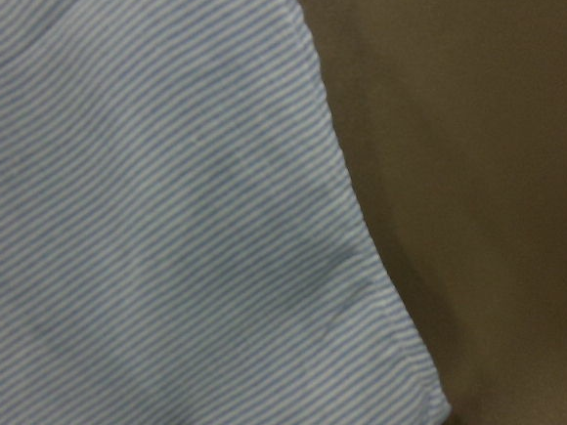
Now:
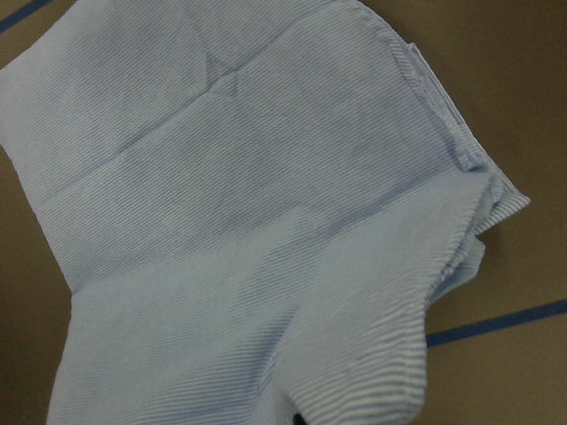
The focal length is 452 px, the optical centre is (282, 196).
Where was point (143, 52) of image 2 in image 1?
out of view
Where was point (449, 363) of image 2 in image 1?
out of view
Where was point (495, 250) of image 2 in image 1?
out of view
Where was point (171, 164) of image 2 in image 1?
out of view
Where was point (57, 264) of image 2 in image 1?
out of view
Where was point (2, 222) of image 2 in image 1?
out of view
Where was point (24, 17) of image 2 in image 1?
out of view
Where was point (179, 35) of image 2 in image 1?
out of view
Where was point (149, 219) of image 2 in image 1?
out of view
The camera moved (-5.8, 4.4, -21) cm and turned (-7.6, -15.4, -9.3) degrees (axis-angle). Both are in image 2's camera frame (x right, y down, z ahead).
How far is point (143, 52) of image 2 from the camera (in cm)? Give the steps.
In image 1: out of view, so can't triangulate
Estimated depth ~ 37.4 cm
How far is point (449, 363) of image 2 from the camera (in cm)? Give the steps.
In image 1: out of view, so can't triangulate
Estimated depth ~ 35.1 cm
